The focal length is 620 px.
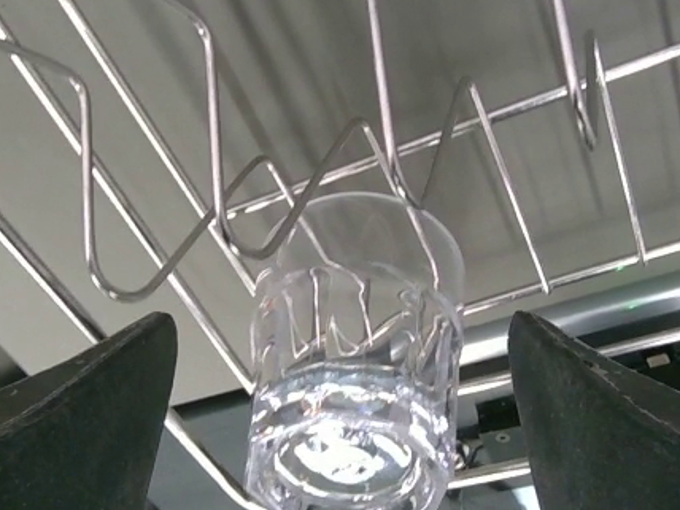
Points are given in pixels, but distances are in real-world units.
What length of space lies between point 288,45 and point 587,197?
0.108 m

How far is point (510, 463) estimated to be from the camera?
26.8 centimetres

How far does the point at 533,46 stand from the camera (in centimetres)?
17.7

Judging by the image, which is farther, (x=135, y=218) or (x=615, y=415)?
(x=135, y=218)

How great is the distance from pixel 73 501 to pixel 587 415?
0.266 feet

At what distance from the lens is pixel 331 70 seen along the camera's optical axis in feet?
0.614

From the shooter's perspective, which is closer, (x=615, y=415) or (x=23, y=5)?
(x=615, y=415)

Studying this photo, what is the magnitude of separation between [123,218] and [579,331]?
0.571 ft

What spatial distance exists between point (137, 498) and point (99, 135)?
0.127 m

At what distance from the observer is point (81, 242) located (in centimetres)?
23.3

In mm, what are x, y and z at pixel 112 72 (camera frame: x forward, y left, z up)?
(192, 70, 56)

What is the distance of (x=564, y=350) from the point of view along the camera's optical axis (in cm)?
11.4

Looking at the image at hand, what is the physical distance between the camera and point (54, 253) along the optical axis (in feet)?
0.780

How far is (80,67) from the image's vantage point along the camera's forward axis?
0.638 ft

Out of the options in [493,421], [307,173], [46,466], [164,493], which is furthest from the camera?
[164,493]

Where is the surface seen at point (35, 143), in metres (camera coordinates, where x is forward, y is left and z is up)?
(0.211, 0.103, 0.038)

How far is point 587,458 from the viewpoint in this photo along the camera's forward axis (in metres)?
0.100

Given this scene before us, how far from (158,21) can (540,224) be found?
0.139 m

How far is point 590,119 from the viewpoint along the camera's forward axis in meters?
0.188

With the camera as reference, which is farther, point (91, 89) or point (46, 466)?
point (91, 89)

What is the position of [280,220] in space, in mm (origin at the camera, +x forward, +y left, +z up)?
(218, 21, 12)

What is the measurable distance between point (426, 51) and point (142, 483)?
13.6cm

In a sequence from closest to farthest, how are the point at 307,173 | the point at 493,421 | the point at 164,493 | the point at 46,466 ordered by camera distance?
the point at 46,466 < the point at 307,173 < the point at 493,421 < the point at 164,493
